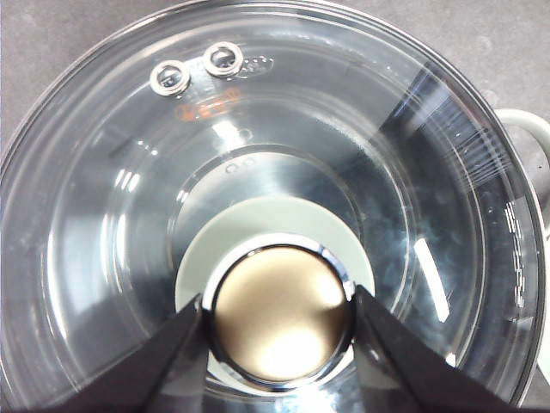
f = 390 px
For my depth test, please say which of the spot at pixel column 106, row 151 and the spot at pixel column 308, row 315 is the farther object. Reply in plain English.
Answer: The more distant is the spot at pixel column 106, row 151.
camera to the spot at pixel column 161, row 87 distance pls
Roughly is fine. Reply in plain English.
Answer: Its depth is about 17 cm.
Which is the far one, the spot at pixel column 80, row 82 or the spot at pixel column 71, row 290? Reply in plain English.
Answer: the spot at pixel column 71, row 290
